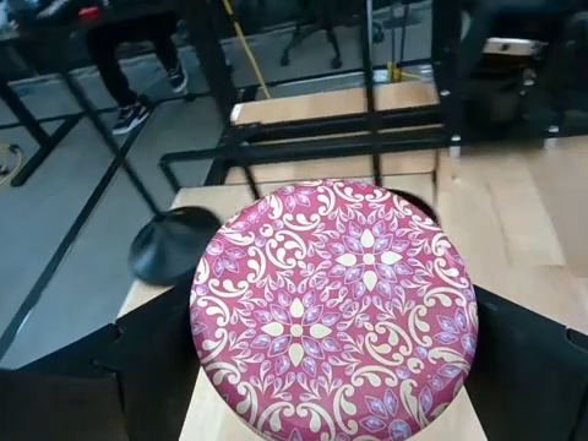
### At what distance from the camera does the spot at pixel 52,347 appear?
Approx. 1.48 metres

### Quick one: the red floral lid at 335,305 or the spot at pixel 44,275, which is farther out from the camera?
The spot at pixel 44,275

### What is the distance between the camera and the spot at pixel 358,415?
Approx. 0.08 metres

